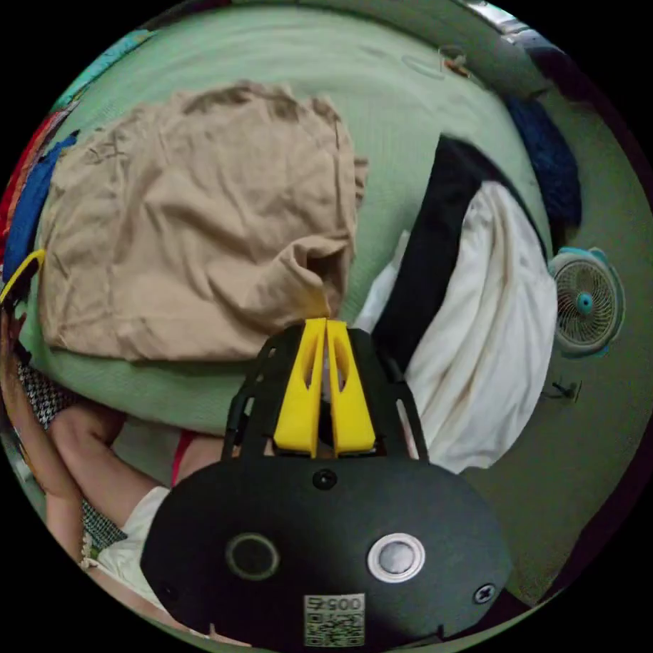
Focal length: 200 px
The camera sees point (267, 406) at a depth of 69 mm.
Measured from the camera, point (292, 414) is 67 mm away.
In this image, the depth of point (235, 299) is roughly 151 mm.
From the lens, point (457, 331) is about 101 mm away.
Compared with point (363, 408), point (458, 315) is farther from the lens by 34 mm.
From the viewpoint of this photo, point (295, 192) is 159 mm away.
